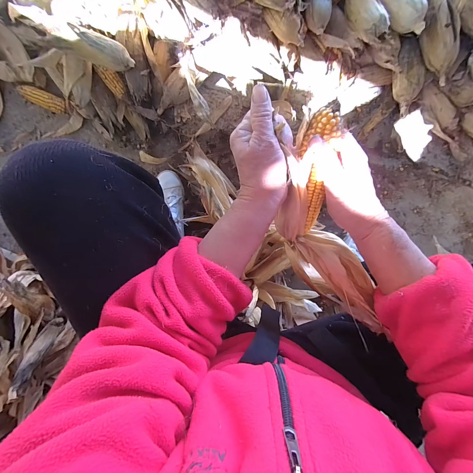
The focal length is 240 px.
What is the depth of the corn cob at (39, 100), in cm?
65.2
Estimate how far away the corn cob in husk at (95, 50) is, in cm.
54.1
